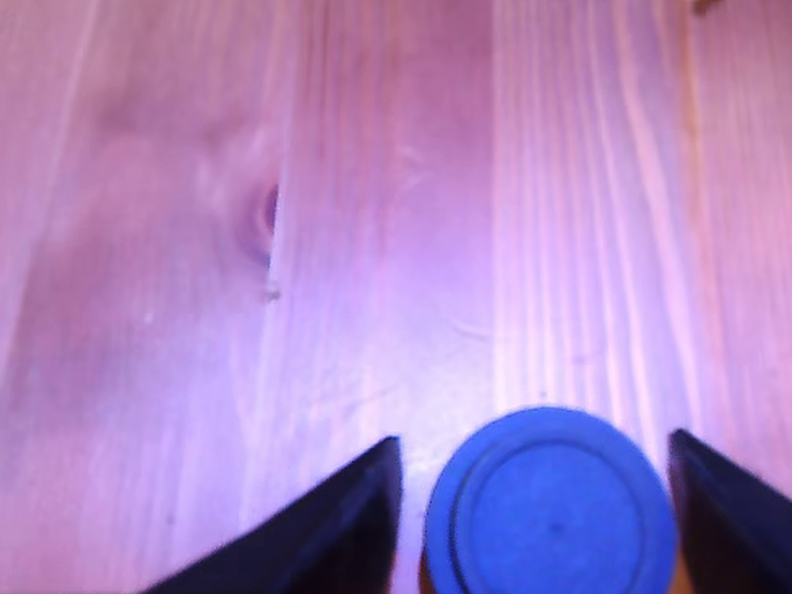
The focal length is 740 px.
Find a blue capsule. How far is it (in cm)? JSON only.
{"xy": [550, 536], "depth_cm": 10.3}
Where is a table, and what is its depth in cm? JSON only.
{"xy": [304, 223], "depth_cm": 15.8}
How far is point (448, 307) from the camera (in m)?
0.156
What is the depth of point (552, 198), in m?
0.168
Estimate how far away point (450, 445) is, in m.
0.146
